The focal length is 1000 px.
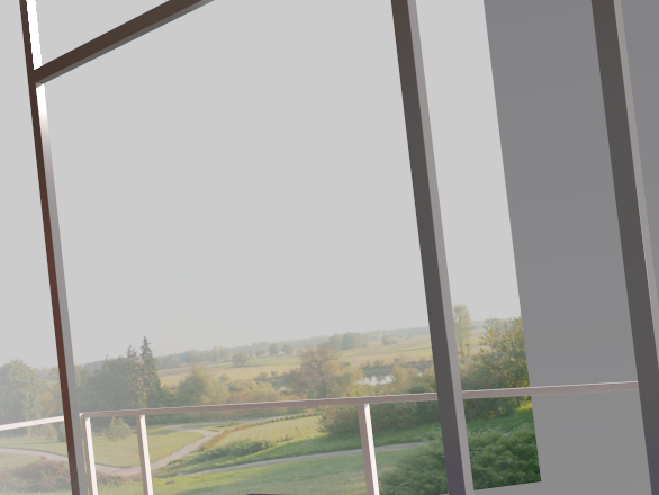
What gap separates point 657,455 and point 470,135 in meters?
20.7

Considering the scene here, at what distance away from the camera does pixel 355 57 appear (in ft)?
73.1

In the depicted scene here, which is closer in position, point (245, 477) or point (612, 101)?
point (612, 101)

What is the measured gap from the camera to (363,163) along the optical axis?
2204 centimetres

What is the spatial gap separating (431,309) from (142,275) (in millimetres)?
19051

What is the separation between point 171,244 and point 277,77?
432 centimetres

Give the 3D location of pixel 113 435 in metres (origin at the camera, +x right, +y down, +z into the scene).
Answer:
(-4.56, 3.96, 20.57)

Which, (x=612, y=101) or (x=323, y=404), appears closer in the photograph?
(x=612, y=101)

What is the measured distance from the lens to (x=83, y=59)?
3483 millimetres

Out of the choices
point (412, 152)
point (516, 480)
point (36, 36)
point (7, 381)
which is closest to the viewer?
point (412, 152)

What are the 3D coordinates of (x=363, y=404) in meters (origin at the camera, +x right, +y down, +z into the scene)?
(0.12, 0.57, 3.61)

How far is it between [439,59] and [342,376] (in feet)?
24.0

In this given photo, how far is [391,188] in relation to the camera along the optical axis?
22078mm

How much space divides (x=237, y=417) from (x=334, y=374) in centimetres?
229

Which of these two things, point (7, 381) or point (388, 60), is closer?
point (7, 381)

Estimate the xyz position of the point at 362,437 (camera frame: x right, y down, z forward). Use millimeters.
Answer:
(121, 691, 3615)

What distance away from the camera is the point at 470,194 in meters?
22.3

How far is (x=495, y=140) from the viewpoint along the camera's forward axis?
22554mm

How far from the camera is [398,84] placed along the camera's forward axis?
73.4 feet

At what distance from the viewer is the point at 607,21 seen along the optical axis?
87.2 inches

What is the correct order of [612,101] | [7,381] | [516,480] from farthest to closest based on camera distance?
[516,480]
[7,381]
[612,101]

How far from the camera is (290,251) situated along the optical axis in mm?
21592

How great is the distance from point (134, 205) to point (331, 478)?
7.21 m
